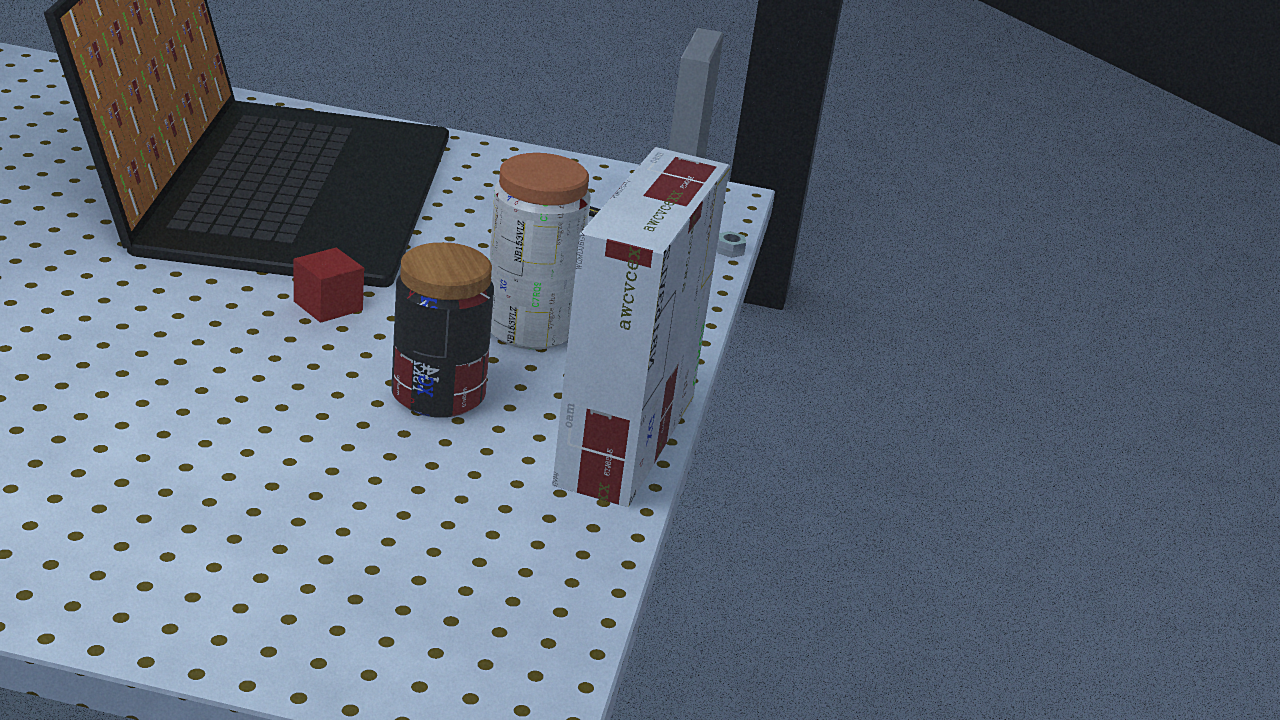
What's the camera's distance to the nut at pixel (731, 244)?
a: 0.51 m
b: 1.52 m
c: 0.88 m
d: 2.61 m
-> b
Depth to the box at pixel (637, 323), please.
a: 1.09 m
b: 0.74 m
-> a
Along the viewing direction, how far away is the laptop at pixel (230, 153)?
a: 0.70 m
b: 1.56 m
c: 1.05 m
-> b
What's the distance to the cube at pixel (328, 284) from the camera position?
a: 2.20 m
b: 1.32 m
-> b
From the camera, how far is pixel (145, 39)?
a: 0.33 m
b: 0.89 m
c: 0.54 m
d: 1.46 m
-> d
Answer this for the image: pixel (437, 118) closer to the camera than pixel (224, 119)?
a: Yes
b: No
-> b
